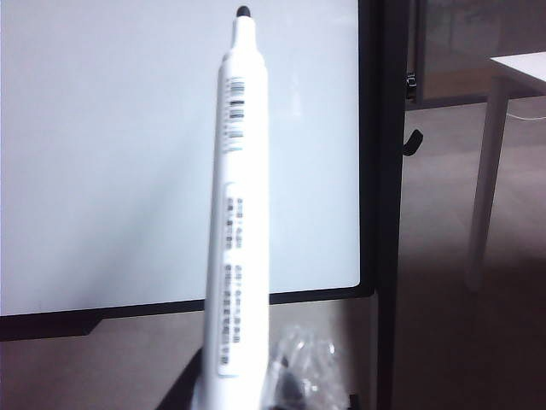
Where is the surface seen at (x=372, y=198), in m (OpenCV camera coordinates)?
(0.094, -0.005, 0.386)

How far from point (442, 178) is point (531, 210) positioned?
1.476 feet

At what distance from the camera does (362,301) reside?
136.4 centimetres

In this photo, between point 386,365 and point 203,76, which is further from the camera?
point 386,365

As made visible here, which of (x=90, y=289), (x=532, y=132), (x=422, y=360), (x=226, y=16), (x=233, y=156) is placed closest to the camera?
(x=233, y=156)

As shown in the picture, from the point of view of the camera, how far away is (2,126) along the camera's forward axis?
14.07 inches

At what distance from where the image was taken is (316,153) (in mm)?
370

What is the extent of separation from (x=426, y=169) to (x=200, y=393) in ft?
7.448

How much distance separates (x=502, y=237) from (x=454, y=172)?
612mm

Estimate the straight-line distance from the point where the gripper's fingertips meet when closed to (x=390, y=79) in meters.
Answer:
0.286

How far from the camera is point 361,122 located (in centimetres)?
35.2

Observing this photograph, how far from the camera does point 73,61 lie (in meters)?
0.330

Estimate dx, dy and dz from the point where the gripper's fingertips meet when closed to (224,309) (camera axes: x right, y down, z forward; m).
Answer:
(-0.003, -0.014, -0.009)

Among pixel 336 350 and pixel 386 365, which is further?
pixel 336 350

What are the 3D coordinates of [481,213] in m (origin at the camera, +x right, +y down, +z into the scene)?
(0.647, 0.032, 1.238)

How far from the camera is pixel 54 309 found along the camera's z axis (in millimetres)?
463

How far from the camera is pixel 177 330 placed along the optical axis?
53.13 inches

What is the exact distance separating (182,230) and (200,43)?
187 mm

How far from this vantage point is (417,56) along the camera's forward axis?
2.939m

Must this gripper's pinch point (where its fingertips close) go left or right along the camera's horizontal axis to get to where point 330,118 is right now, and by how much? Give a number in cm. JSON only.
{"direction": "right", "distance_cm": 5.7}

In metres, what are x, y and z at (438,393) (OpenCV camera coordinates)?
(0.431, 0.506, 1.043)

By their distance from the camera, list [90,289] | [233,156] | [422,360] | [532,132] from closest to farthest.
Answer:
1. [233,156]
2. [90,289]
3. [422,360]
4. [532,132]

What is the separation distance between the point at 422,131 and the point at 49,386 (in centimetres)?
249.5

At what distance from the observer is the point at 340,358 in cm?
117.5

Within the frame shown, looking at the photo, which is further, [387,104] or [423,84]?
[423,84]

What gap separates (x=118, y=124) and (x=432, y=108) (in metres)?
3.171

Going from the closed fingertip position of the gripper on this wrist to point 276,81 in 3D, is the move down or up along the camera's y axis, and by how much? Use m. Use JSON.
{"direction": "up", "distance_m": 0.144}
